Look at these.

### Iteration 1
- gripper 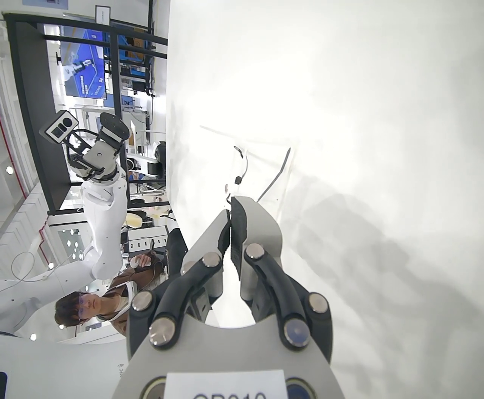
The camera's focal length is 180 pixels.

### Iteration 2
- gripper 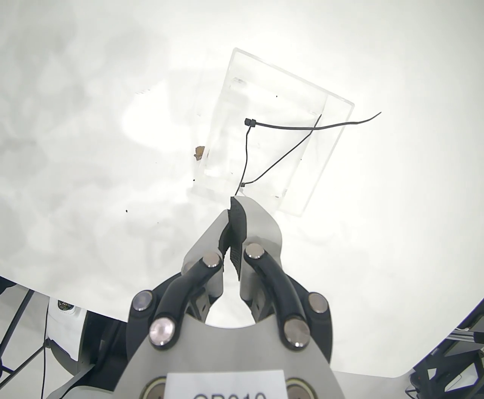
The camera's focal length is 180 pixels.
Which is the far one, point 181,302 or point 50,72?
Point 50,72.
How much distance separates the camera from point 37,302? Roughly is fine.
~698 mm.
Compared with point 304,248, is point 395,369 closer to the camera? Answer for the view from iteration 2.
No.
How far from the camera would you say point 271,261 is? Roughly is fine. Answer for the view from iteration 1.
~77 mm.
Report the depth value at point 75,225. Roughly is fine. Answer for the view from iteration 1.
~4234 mm.
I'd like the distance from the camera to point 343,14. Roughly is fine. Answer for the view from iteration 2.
~143 mm.
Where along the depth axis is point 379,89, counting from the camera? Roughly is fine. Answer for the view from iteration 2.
~164 mm.
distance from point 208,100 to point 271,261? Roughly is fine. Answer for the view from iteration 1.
~264 mm.
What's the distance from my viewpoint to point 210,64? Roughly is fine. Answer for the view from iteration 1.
~249 mm.
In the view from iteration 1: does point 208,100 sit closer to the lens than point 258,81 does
No.
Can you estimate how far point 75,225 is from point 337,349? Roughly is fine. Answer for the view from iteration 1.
~5721 mm.
